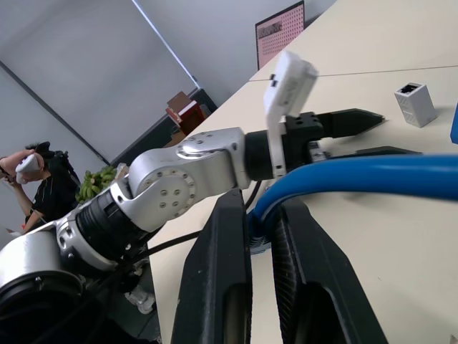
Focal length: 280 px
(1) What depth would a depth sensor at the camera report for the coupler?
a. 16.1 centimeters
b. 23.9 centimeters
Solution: b
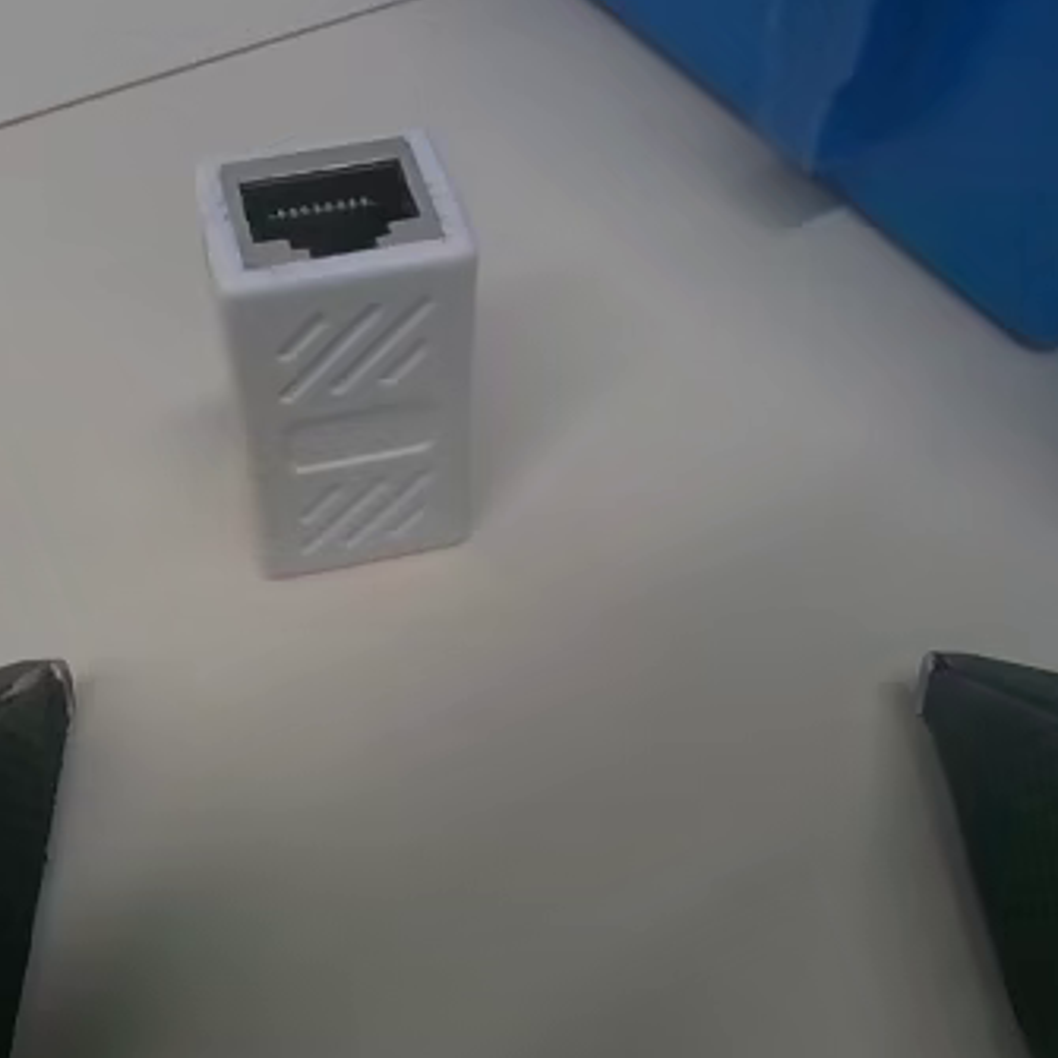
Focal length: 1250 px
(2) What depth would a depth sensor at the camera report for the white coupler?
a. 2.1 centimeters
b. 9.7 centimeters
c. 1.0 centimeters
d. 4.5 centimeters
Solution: b
